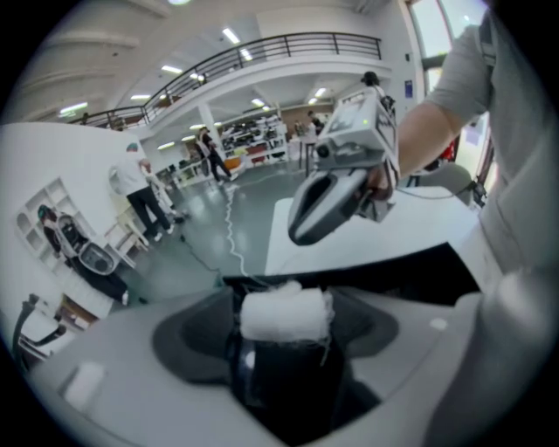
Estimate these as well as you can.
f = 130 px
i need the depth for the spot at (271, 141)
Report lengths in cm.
377 cm
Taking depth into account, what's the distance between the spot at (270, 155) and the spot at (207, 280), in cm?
424 cm
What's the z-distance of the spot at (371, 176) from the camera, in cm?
13 cm
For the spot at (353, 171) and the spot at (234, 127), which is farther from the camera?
the spot at (234, 127)
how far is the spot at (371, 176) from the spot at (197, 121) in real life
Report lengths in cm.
700 cm
